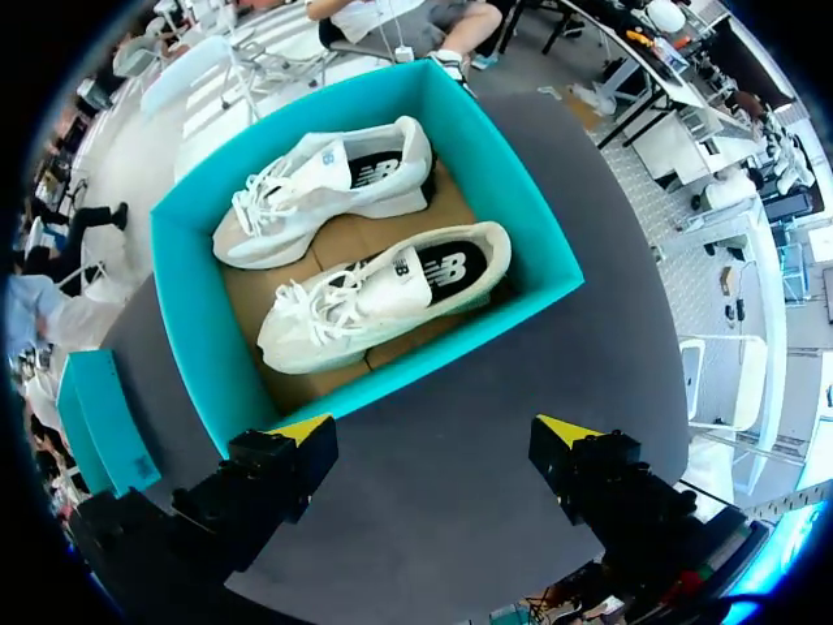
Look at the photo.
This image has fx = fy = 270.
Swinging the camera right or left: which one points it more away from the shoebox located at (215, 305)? right
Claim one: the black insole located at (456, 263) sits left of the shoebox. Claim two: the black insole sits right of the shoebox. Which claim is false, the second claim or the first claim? the first claim
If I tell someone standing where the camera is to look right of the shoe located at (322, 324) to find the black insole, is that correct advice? yes
